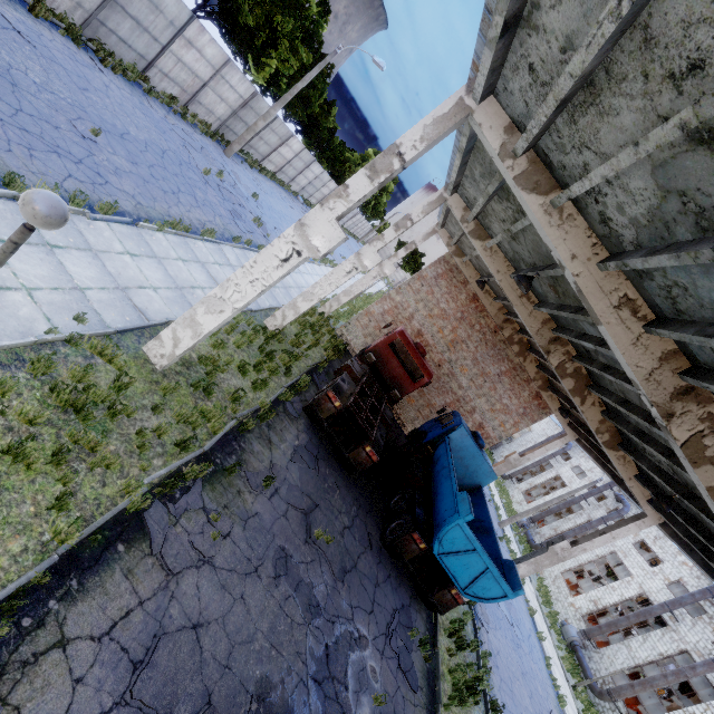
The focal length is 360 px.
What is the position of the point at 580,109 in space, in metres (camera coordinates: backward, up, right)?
(-4.19, 2.90, 2.62)

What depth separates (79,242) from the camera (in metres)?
7.74

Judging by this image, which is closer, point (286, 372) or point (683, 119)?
point (683, 119)

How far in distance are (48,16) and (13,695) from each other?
18.3 m

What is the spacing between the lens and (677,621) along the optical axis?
81.0 ft

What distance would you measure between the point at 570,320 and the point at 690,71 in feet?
26.7

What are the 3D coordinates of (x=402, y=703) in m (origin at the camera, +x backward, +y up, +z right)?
(-8.29, -8.04, 1.05)

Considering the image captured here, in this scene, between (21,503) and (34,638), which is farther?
(21,503)

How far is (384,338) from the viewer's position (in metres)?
16.7

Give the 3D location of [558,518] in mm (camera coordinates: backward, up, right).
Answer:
(-56062, -25316, 31623)

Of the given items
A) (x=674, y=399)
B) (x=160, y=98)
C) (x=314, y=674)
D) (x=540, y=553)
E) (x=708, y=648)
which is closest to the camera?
(x=674, y=399)

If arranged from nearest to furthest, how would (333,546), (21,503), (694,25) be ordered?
(694,25), (21,503), (333,546)

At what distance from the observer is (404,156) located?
5.98 meters

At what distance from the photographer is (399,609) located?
34.1 feet

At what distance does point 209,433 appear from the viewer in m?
7.86

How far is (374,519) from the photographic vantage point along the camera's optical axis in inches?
477

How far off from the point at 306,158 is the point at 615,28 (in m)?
33.4

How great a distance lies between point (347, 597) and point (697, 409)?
8.22 meters

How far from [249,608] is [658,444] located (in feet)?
33.8

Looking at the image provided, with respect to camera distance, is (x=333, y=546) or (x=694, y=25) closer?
(x=694, y=25)

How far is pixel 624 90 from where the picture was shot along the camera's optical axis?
11.5 ft

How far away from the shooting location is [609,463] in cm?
1460

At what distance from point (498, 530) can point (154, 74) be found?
36276mm
